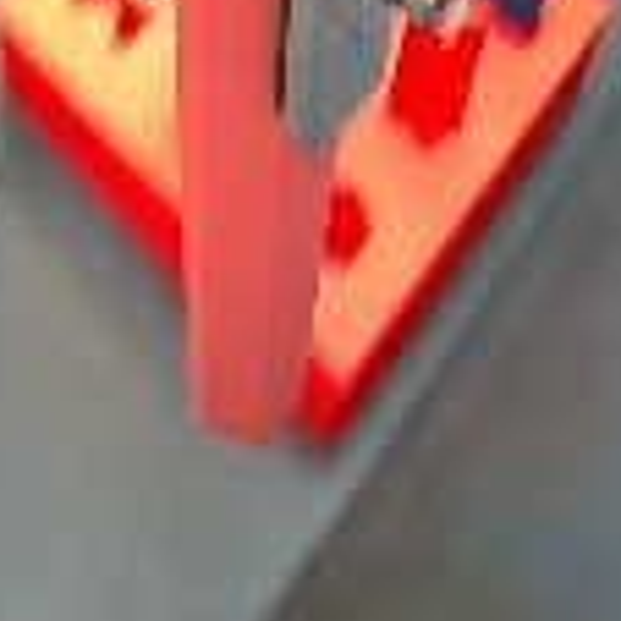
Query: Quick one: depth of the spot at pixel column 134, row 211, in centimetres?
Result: Approximately 40.9 centimeters
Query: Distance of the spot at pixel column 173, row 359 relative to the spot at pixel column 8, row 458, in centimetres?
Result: Approximately 8.1 centimeters
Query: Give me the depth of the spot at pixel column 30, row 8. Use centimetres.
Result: Approximately 40.7 centimeters
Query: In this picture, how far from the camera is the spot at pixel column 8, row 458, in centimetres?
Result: Approximately 37.3 centimeters
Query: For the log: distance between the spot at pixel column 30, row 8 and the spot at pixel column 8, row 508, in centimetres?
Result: Approximately 18.2 centimeters
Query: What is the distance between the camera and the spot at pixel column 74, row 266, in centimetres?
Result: Approximately 41.3 centimeters
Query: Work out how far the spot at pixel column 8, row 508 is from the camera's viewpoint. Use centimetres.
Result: Approximately 36.5 centimeters
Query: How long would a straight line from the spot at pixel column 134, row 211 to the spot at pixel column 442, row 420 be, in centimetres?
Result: Approximately 15.9 centimeters
